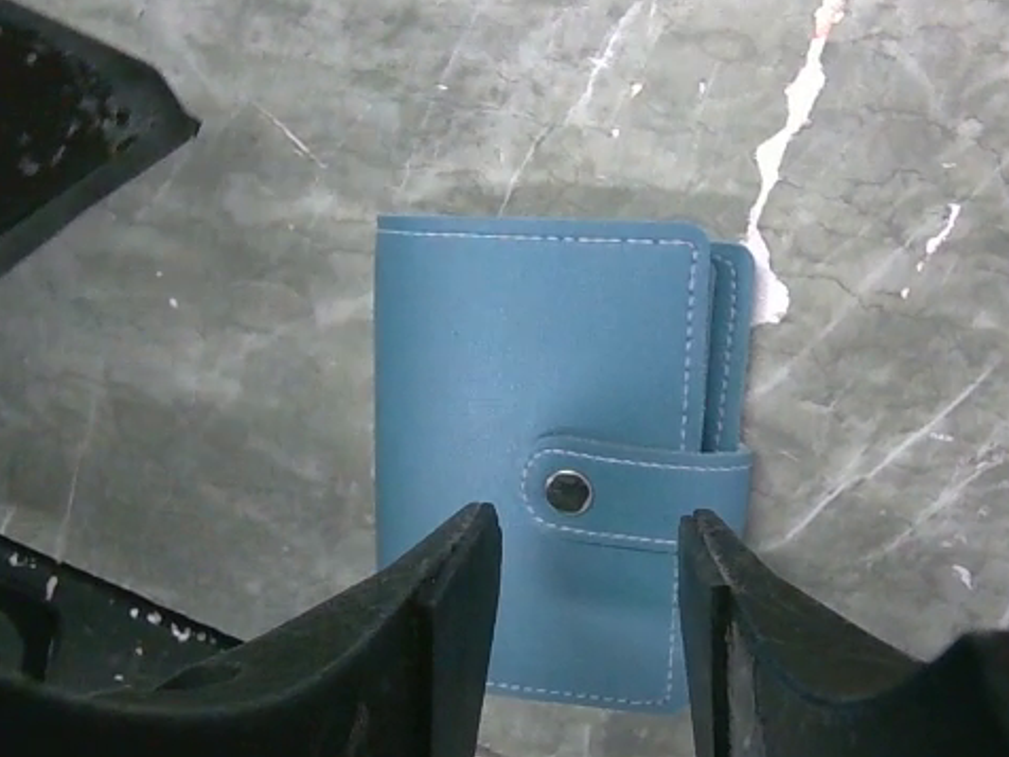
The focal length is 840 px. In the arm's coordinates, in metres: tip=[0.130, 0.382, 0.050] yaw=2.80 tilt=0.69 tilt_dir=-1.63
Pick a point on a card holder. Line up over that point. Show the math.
Card holder: pixel (558, 367)
Spot straight below the gripper: (621, 496)
Gap right in the image ≈ -0.013 m
Gap up in the image ≈ 0.024 m
Image right, in the arm's axes = (cos(yaw), sin(yaw)) = (cos(2.80), sin(2.80)) = (-0.942, 0.335)
Image up, in the arm's axes = (-sin(yaw), cos(yaw)) = (-0.335, -0.942)
Move = gap right × image right + gap up × image up = -0.013 × (-0.942, 0.335) + 0.024 × (-0.335, -0.942) = (0.004, -0.027) m
New position = tip + move = (0.130, 0.382) + (0.004, -0.027) = (0.134, 0.355) m
Distance to move = √(0.004² + (-0.027)²) = 0.027 m
Already lined up (within 0.02 m)? 0.027 ≥ 0.02, so no
